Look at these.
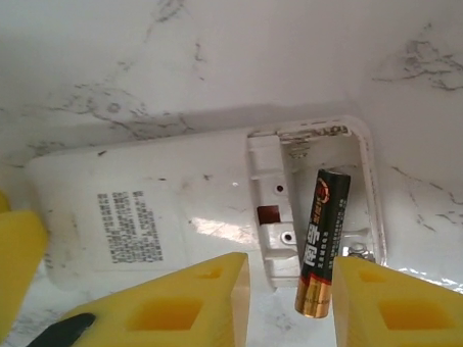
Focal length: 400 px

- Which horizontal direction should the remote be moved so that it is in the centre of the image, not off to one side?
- right
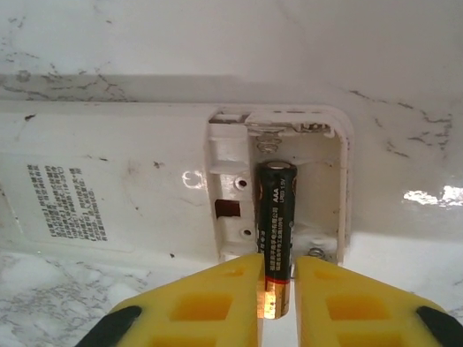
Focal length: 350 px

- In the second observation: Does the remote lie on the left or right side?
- left
